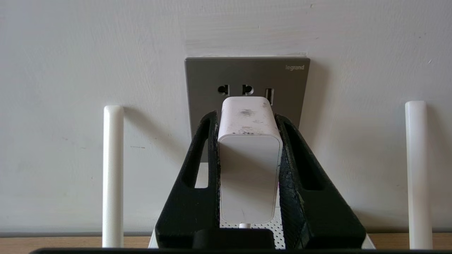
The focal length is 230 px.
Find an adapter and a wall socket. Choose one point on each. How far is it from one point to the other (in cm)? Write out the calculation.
Adapter: at (249, 155), depth: about 10.4 cm
Wall socket: at (247, 76), depth: about 15.8 cm
Offset across the image: about 4.9 cm
Depth offset = 15.8 - 10.4 = 5.4 cm
Distance = sqrt(offset across the image^2 + depth offset^2) = sqrt(4.9^2 + 5.4^2) = 7.3 cm
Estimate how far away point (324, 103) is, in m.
0.175
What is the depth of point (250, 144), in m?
0.101
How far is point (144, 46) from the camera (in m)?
0.159
